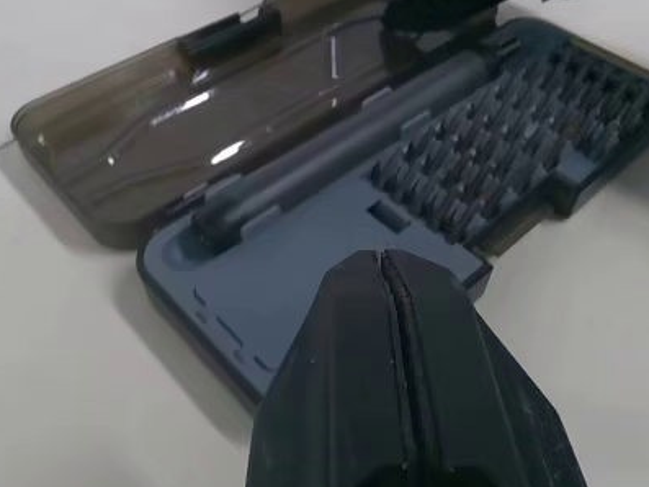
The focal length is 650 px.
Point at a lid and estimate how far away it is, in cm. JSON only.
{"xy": [131, 141], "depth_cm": 26.0}
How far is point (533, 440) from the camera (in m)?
0.061
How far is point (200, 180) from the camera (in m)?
0.244
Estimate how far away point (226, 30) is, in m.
0.289
